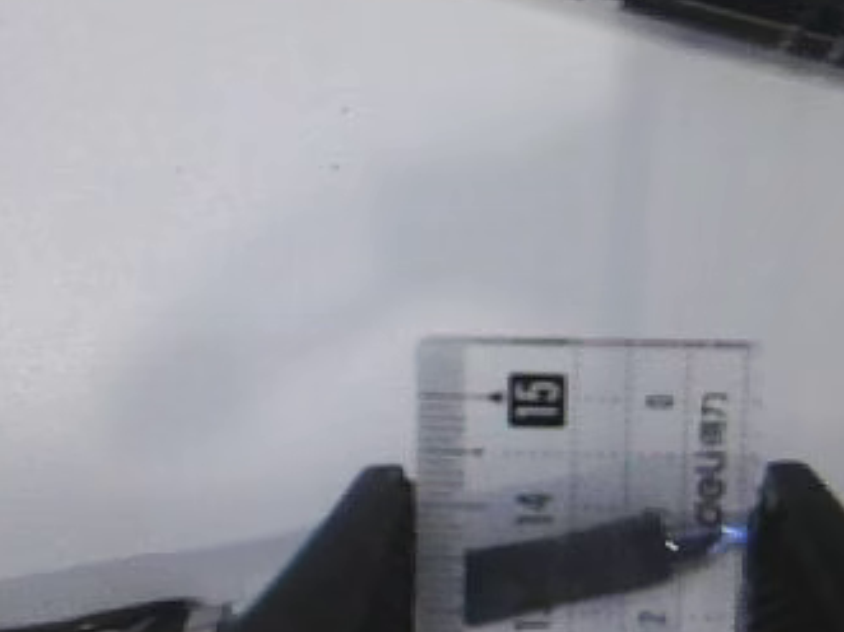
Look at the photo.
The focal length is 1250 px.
In the eye-in-hand camera, how far vertically is the pen at (824, 8) from the gripper's approach line? I need it in meters. A rough figure will do. Count down as positive. Answer: -0.03
Which way is the pen at (824, 8), left or right of the gripper jaws? Answer: right
How far forward until the jaws are level with the pen at (824, 8)? I need it in meters. A rough figure will do. Answer: 0.08
